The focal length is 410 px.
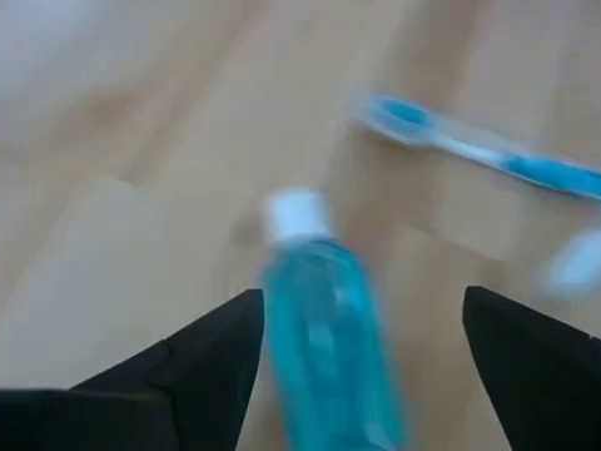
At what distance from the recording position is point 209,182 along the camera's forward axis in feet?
0.584

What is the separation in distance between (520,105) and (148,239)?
177mm

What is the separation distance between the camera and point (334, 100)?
191 mm

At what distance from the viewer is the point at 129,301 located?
160 mm

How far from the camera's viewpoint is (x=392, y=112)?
16.7 centimetres

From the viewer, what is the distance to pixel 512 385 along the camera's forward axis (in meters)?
0.080

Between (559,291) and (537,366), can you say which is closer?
(537,366)

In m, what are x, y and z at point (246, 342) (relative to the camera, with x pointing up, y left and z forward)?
(-0.026, 0.012, 0.090)

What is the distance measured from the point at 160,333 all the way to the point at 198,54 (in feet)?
0.449

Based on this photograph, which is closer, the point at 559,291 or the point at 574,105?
the point at 559,291

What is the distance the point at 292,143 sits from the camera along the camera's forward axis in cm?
18.3

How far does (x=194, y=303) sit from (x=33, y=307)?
0.202 feet

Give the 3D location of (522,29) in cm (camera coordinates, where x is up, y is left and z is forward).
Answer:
(10.3, -11.6, 20.3)

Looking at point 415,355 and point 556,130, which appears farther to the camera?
point 556,130

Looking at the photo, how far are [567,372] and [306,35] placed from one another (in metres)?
0.194

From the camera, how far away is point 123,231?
6.75 inches

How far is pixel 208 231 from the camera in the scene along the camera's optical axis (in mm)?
169
